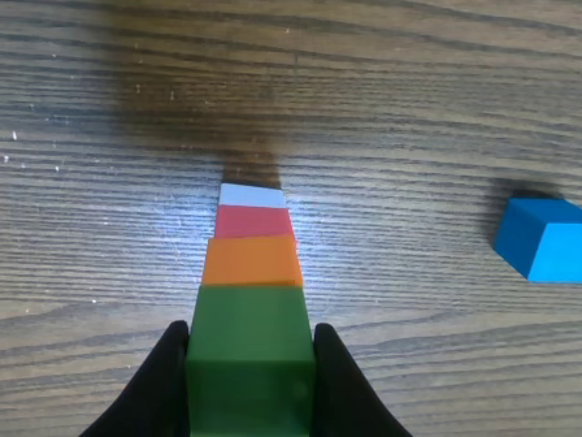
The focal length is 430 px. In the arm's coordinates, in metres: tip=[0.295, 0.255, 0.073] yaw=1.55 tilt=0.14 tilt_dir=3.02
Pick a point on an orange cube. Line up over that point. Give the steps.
Orange cube: at (248, 260)
Where the gripper would land: (246, 348)
Gap right in the picture ≈ 0.001 m
Gap up in the picture ≈ 0.012 m
Picture right, in the arm's axes = (cos(yaw), sin(yaw)) = (cos(1.55), sin(1.55)) = (0.021, 1.000)
Picture up, in the arm's axes = (-sin(yaw), cos(yaw)) = (-1.000, 0.021)
Move = gap right × picture right + gap up × picture up = 0.001 × (0.021, 1.000) + 0.012 × (-1.000, 0.021) = (-0.012, 0.001) m
Target = tip + move = (0.295, 0.255) + (-0.012, 0.001) = (0.283, 0.256) m
Distance to move = √((-0.012)² + 0.001²) = 0.012 m
Lined up already (within 0.02 m)? 0.012 < 0.02, so yes
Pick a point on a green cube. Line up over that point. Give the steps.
Green cube: at (251, 367)
Where the gripper would land: (246, 348)
Gap right in the picture ≈ 0.001 m
Gap up in the picture ≈ 0.007 m (measured parallel to the ground, though from here the point appears below the landing spot)
Picture right, in the arm's axes = (cos(yaw), sin(yaw)) = (cos(1.55), sin(1.55)) = (0.021, 1.000)
Picture up, in the arm's axes = (-sin(yaw), cos(yaw)) = (-1.000, 0.021)
Move = gap right × picture right + gap up × picture up = 0.001 × (0.021, 1.000) + 0.007 × (-1.000, 0.021) = (-0.007, 0.001) m
Target = tip + move = (0.295, 0.255) + (-0.007, 0.001) = (0.288, 0.256) m
Distance to move = √((-0.007)² + 0.001²) = 0.007 m
Lined up already (within 0.02 m)? 0.007 < 0.02, so yes
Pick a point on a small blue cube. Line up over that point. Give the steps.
Small blue cube: at (551, 239)
Where the gripper would land: (246, 348)
Gap right in the picture ≈ 0.117 m
Gap up in the picture ≈ 0.001 m
Picture right, in the arm's axes = (cos(yaw), sin(yaw)) = (cos(1.55), sin(1.55)) = (0.021, 1.000)
Picture up, in the arm's axes = (-sin(yaw), cos(yaw)) = (-1.000, 0.021)
Move = gap right × picture right + gap up × picture up = 0.117 × (0.021, 1.000) + 0.001 × (-1.000, 0.021) = (0.001, 0.117) m
Target = tip + move = (0.295, 0.255) + (0.001, 0.117) = (0.296, 0.372) m
Distance to move = √(0.001² + 0.117²) = 0.117 m
Lined up already (within 0.02 m)? 0.117 ≥ 0.02, so no
